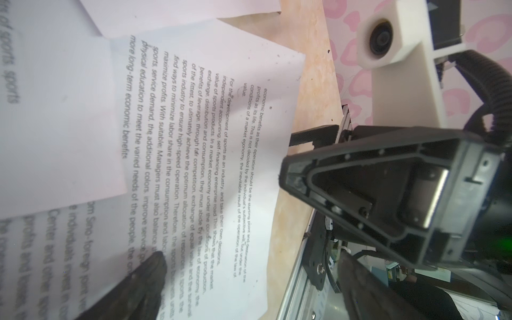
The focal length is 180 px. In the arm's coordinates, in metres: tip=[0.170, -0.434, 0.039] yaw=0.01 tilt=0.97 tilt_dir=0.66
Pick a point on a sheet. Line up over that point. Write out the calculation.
Sheet: at (61, 166)
Going straight down, the gripper lands at: (203, 244)
Error right in the image ≈ -0.068 m
Error up in the image ≈ 0.048 m
Image right, in the arm's axes = (cos(yaw), sin(yaw)) = (cos(0.01), sin(0.01)) = (1.000, 0.010)
Image up, in the arm's axes = (-sin(yaw), cos(yaw)) = (-0.010, 1.000)
Move = error right × image right + error up × image up = -0.068 × (1.000, 0.010) + 0.048 × (-0.010, 1.000) = (-0.068, 0.047) m
Goal = tip + move = (0.170, -0.434) + (-0.068, 0.047) = (0.102, -0.387) m
Distance to move = √((-0.068)² + 0.047²) = 0.083 m
Lined up already (within 0.02 m)? 0.083 ≥ 0.02, so no
